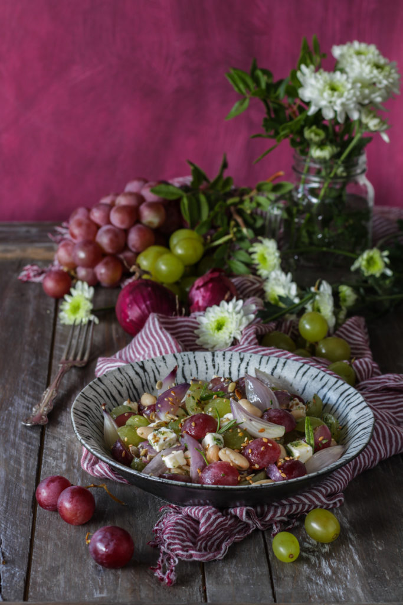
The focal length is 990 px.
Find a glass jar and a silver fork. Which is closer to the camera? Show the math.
Glass jar: at (328, 210), depth ≈ 91.5 cm
Silver fork: at (65, 364), depth ≈ 80.4 cm
Depths: 80.4 < 91.5
Closer: silver fork
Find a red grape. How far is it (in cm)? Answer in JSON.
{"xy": [111, 547], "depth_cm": 58.9}
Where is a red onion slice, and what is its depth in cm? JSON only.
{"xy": [255, 423], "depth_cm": 60.7}
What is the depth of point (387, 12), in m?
1.019
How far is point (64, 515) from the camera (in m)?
0.624
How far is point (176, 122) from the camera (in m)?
1.067
